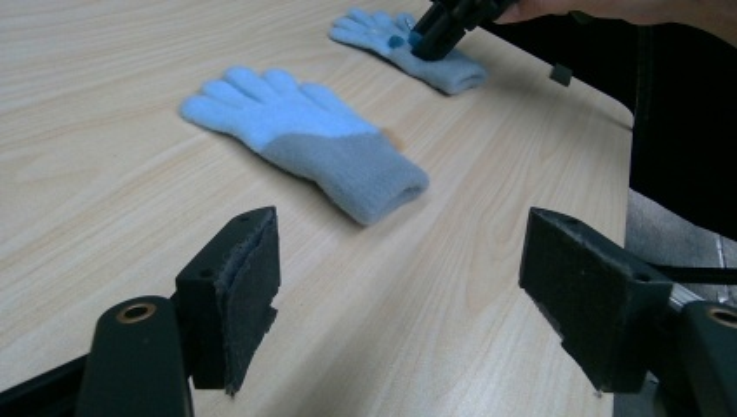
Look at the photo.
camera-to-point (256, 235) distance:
3.3 inches
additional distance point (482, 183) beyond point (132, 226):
3.3 inches
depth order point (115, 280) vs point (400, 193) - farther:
Point (400, 193)
